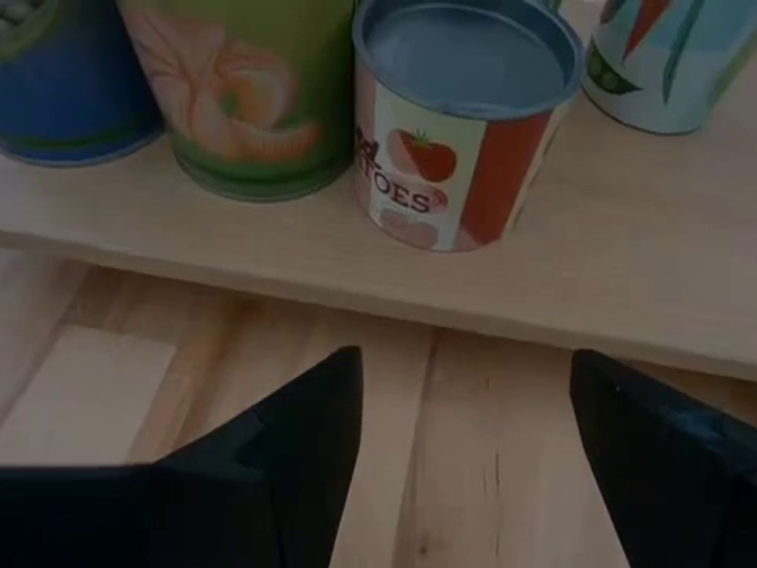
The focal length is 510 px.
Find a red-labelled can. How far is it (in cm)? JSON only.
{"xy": [464, 117], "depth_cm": 13.0}
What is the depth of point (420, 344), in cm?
20.5
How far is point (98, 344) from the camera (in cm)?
18.7
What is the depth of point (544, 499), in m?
0.182
